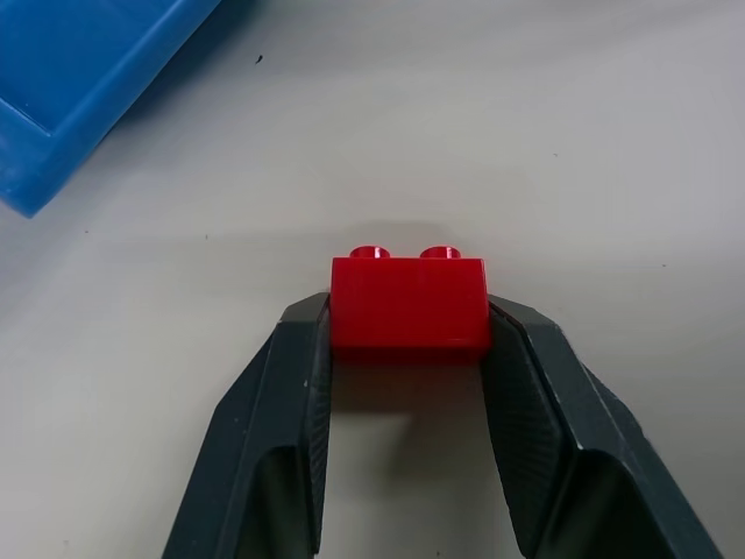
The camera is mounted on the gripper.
How wide should I open the fingers to get around the red brick? ~22 mm
What's the physical length of the red brick? ~32 mm
Estimate the real-world distance between the red brick and the blue bin. ~83 mm
